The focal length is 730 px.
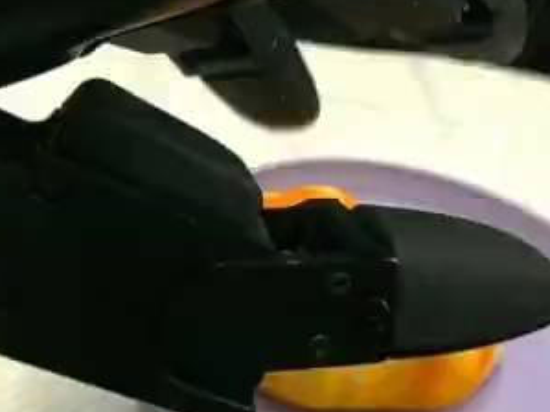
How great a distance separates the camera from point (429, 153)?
0.425m

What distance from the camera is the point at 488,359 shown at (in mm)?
259

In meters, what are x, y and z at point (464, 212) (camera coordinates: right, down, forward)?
(0.091, 0.003, 0.341)

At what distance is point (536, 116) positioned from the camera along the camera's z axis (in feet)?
1.672

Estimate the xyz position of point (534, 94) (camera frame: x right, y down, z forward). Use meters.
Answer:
(0.204, -0.087, 0.546)

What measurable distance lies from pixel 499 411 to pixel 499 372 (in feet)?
0.064

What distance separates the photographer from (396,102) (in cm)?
47.5

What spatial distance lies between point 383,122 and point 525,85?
0.587 feet

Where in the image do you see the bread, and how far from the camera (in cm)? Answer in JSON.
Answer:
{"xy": [376, 383], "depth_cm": 23.5}

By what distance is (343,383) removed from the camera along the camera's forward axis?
23.3cm

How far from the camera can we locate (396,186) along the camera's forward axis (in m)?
0.343

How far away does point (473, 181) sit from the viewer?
1.336 feet

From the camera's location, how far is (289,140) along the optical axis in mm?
401
